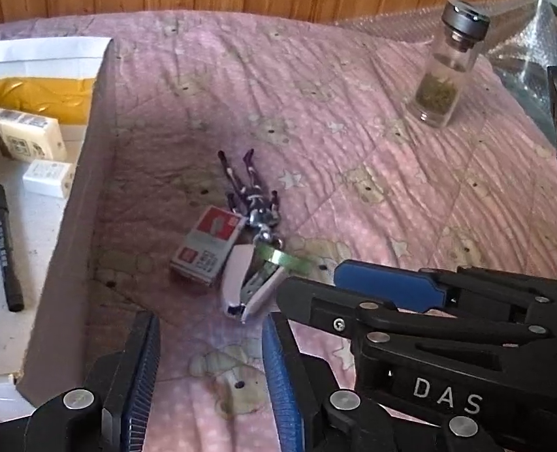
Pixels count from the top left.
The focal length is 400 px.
### distance camera point column 317, row 52
[centimetres]
63 centimetres.

### distance camera point column 459, row 284
[centimetres]
17 centimetres.

### distance camera point column 425, row 40
[centimetres]
78 centimetres.

### distance camera point column 349, row 164
[centimetres]
45 centimetres.

### distance camera point column 166, row 359
[centimetres]
26 centimetres.

